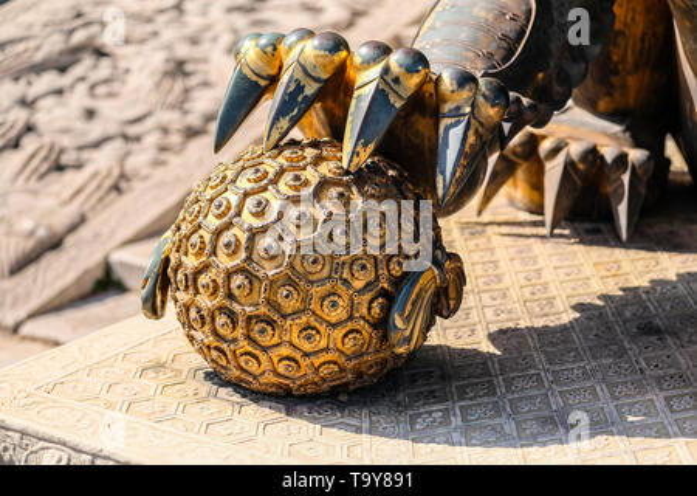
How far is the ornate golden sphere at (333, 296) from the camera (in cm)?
187.4
